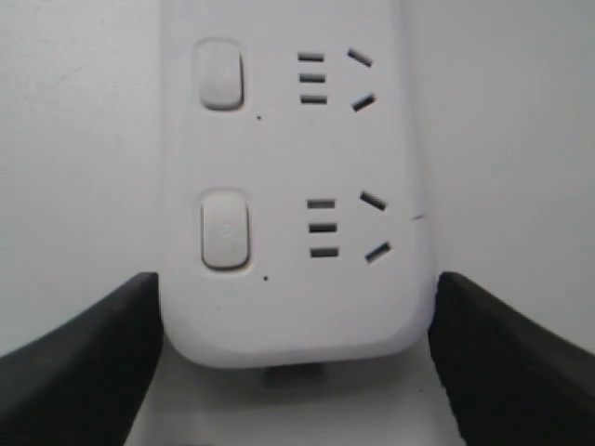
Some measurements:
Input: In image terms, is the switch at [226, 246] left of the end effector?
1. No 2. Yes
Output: 2
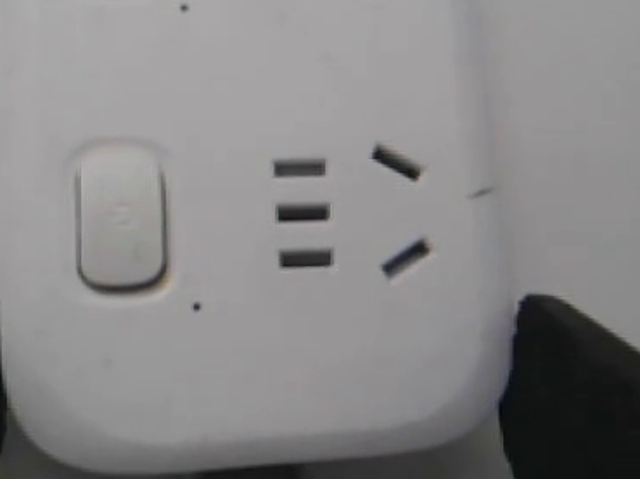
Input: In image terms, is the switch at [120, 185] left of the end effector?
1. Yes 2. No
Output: 1
